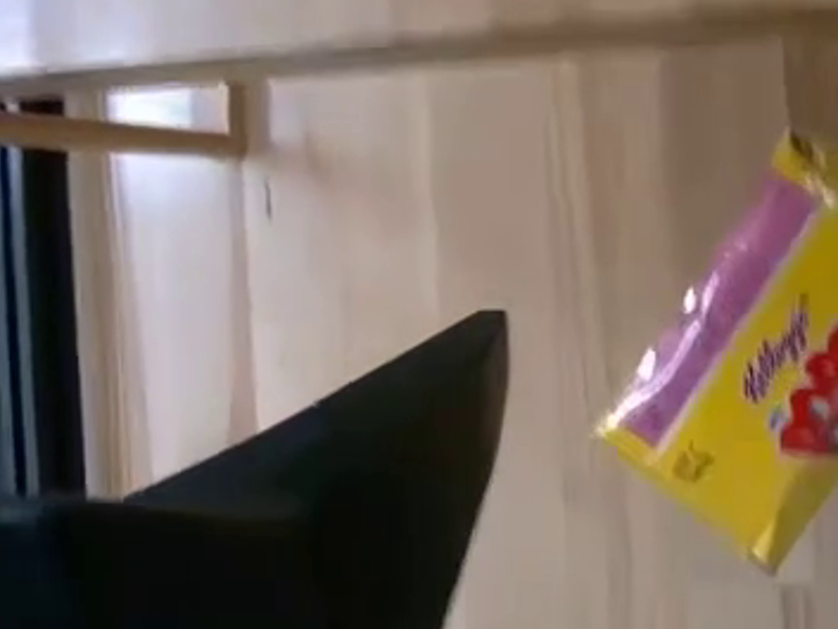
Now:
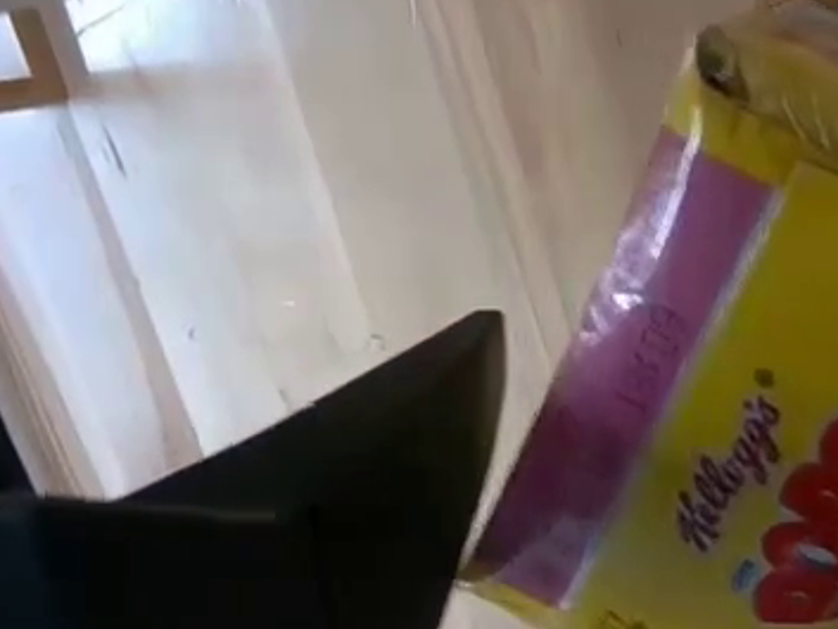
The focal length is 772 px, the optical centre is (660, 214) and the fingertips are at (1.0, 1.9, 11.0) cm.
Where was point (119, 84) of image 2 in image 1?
[292, 153]
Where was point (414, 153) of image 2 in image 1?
[513, 234]
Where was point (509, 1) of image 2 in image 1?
[613, 138]
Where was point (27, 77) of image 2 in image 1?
[223, 133]
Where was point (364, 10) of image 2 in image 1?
[503, 130]
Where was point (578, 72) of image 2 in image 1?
[649, 192]
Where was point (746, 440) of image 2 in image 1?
[790, 334]
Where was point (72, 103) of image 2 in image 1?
[247, 160]
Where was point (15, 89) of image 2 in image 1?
[209, 139]
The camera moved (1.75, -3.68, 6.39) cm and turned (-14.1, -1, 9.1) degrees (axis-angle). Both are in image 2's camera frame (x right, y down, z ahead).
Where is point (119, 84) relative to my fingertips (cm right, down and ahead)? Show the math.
Match in image 1: (292, 153)
Lens distortion: small
With the camera's turn undone = (292, 153) rotated by (14.1, 1, -9.1) degrees = (273, 18)
Parallax in x = 273 - 119 = 154 px
Pixels from centre = 273 - 660 = -387 px
Depth = (focal length · move right - pixels from centre · move ahead) / parallax = (772 · 1.75 - (-387) · 6.39) / 154 = (1351 - (-2472.93)) / 154 = 3823.93 / 154 = 24.8 cm
Right of the camera ≈ -17.6 cm
Down from the camera ≈ -4.3 cm
Offset = (right, down, depth) - fingertips = (-17.6, -4.3, 24.8) - (1.0, 1.9, 11.0) = (-18.6, -6.2, 13.8) cm
Between the fingers? no
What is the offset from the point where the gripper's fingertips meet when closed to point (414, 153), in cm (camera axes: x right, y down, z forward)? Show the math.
Match in image 1: (513, 234)
Lens distortion: small
With the camera's turn undone = (513, 234) rotated by (14.1, 1, -9.1) degrees = (514, 65)
Parallax in x = 514 - 414 = 100 px
Pixels from centre = 514 - 660 = -146 px
Depth = (focal length · move right - pixels from centre · move ahead) / parallax = (772 · 1.75 - (-146) · 6.39) / 100 = (1351 - (-932.94)) / 100 = 2283.94 / 100 = 22.8 cm
Right of the camera = (x - centre x) · depth / focal length = (414 - 660) · 22.8 / 772 = -7.3 cm
Down from the camera = (y - centre y) · depth / focal length = (153 - 214) · 22.8 / 772 = -1.8 cm
Offset = (right, down, depth) - fingertips = (-7.3, -1.8, 22.8) - (1.0, 1.9, 11.0) = (-8.3, -3.7, 11.8) cm
Between the fingers? no
